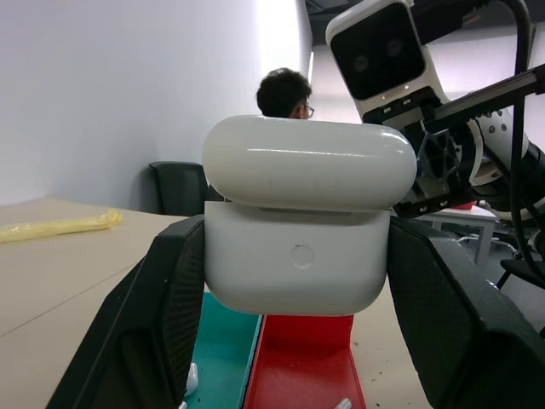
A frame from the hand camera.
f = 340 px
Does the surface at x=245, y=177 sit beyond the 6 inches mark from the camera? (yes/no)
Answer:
No
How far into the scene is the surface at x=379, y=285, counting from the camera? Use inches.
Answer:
It's about 4 inches away.
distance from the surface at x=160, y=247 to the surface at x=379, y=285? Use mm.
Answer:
About 58 millimeters.
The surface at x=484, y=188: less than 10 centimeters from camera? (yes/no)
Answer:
No
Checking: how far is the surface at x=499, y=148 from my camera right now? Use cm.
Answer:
Its depth is about 24 centimeters.
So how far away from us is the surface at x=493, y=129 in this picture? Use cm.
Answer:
Depth: 23 centimeters.
